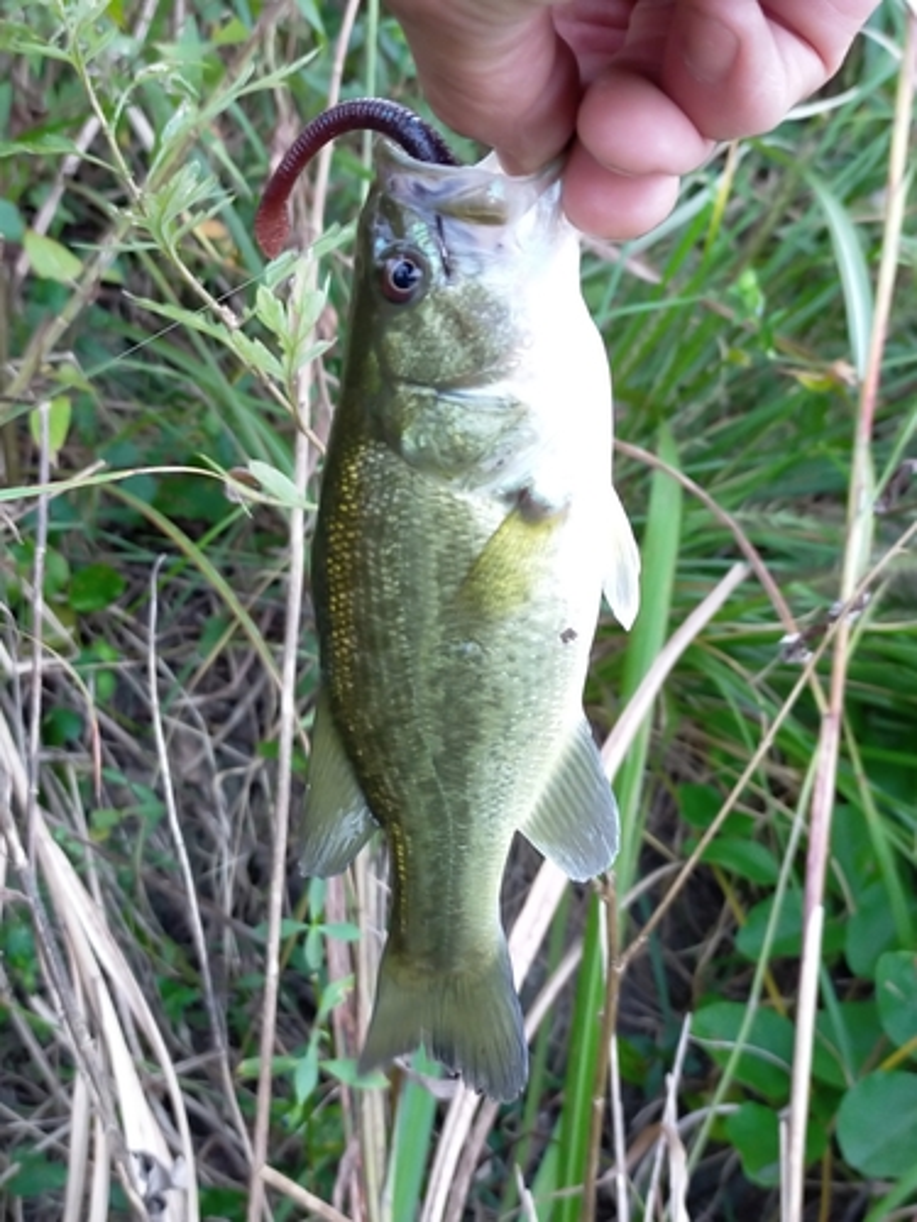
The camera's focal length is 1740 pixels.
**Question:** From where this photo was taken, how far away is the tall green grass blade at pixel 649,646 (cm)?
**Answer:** Estimated at 55.7 centimeters.

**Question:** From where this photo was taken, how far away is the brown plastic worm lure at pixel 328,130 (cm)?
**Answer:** Estimated at 39.5 centimeters.

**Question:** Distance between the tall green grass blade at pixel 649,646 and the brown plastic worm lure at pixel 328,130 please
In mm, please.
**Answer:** Best guess: 222 millimeters.

